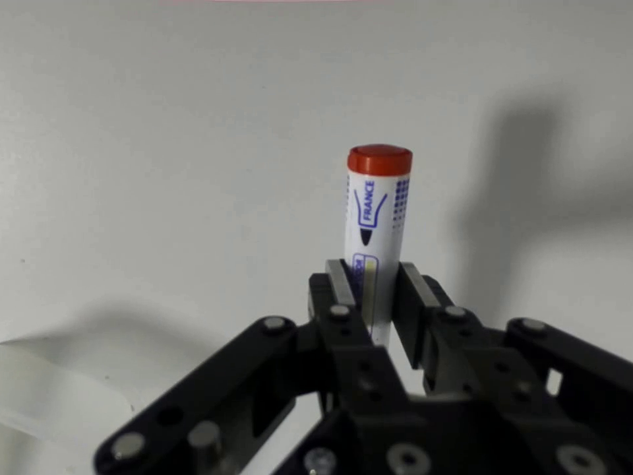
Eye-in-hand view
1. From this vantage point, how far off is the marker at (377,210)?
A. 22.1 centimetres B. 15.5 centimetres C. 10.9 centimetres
B. 15.5 centimetres
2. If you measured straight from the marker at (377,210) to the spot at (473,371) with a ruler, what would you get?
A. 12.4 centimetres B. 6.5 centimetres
B. 6.5 centimetres
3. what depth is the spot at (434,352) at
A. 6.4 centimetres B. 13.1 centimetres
B. 13.1 centimetres
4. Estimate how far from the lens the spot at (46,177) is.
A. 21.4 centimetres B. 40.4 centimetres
A. 21.4 centimetres
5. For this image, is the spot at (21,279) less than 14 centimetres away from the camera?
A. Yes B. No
B. No
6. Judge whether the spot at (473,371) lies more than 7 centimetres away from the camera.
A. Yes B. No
A. Yes
